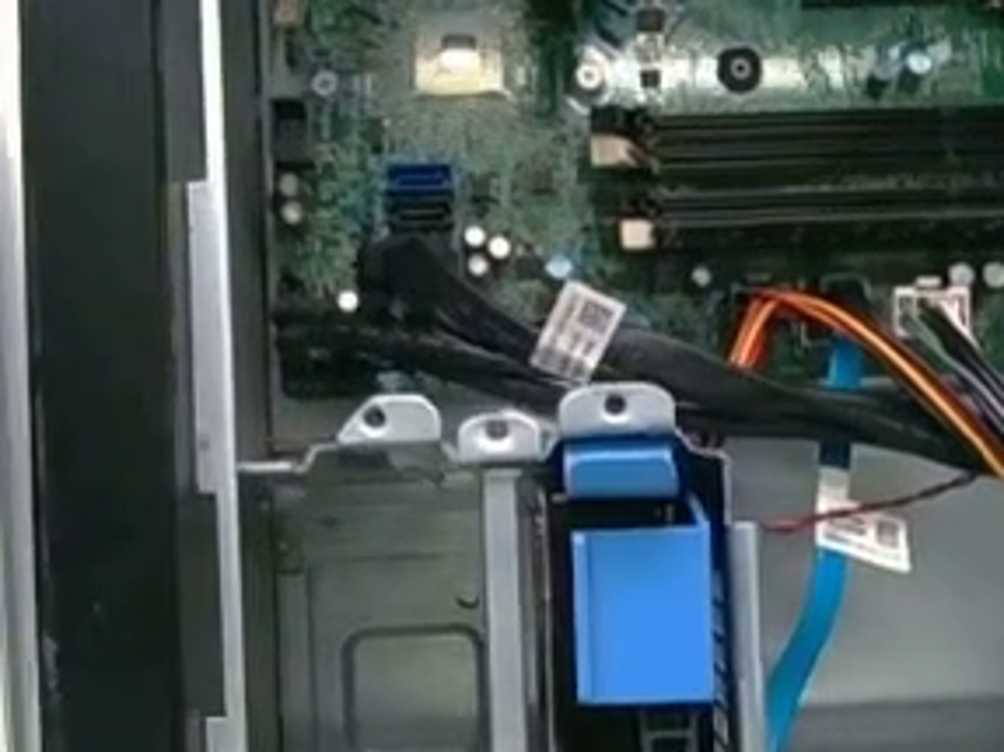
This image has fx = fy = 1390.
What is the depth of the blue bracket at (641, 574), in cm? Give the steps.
True size: about 4.0 cm
Edges: (632, 437), (651, 706)
Size in pixels = sqrt((651 - 632)^2 + (706 - 437)^2) = 270 px
Distance from the camera = focal length * true size / size in pixels = 1390 * 4.0 / 270 = 20.6 cm
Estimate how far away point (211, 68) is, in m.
0.199
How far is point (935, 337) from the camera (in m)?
0.319
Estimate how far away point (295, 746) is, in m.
0.359
